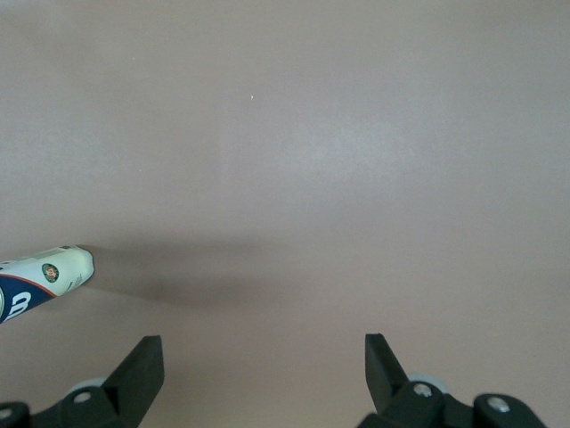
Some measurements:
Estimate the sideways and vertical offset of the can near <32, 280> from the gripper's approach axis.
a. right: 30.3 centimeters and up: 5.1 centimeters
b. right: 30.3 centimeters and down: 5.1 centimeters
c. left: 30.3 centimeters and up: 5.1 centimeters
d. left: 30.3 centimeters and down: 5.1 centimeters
d
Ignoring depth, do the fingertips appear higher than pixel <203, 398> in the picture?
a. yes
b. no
a
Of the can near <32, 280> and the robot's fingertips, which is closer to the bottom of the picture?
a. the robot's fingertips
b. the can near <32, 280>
a
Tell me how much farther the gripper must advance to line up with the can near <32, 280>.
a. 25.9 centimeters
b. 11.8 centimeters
a
